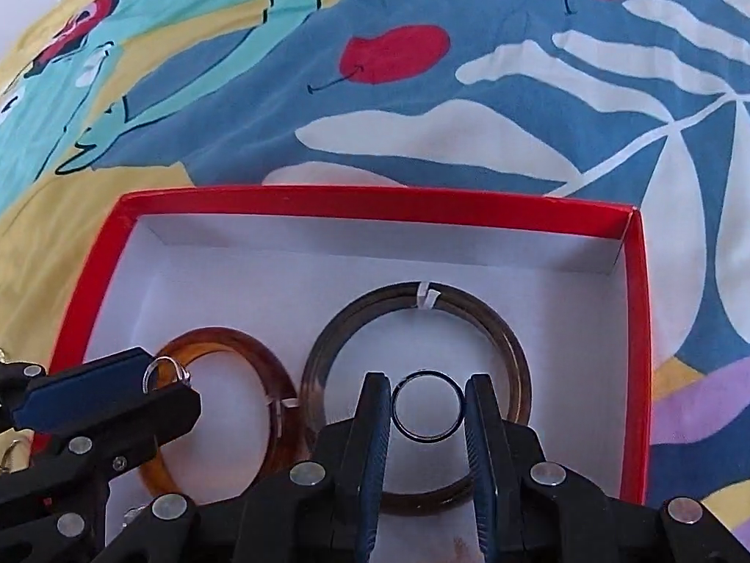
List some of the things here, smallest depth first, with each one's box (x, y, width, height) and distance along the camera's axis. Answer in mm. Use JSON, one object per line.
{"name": "dark brown bangle", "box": [140, 327, 167, 170], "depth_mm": 138}
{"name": "dark brown bangle", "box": [299, 282, 232, 233], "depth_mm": 153}

